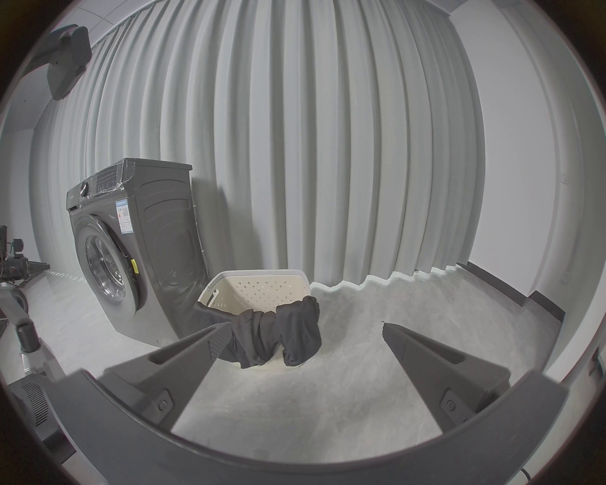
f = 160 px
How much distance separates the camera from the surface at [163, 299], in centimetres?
48.9
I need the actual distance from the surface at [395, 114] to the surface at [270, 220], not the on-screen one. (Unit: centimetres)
104.2
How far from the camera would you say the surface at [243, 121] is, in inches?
30.9
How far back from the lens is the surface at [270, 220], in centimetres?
93.2
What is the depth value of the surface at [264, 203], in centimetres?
92.1
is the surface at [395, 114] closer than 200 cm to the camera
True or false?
true
